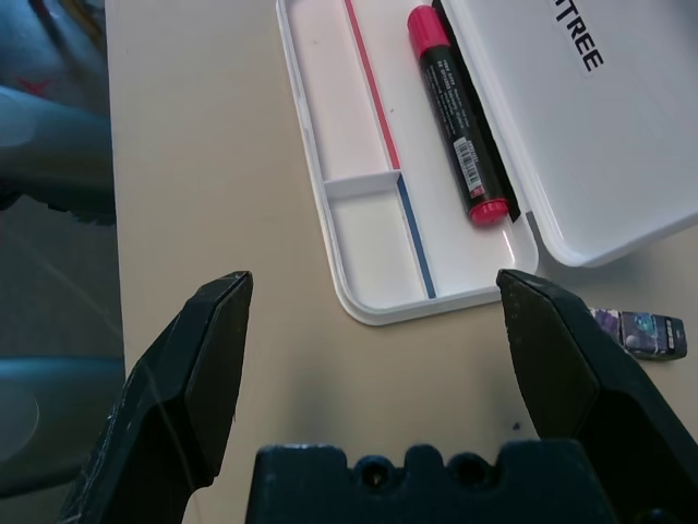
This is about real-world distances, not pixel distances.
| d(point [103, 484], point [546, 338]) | 3.5 in |
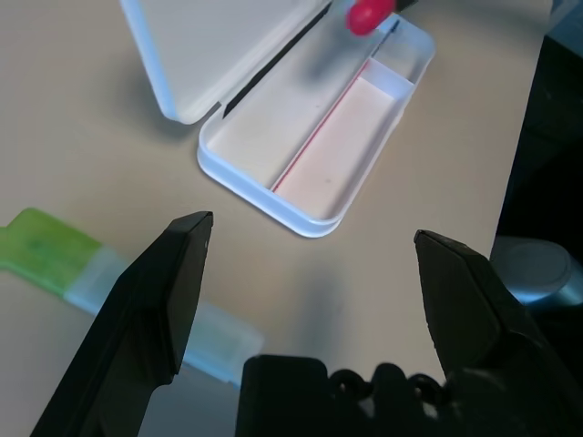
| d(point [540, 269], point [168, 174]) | 15.1 in |
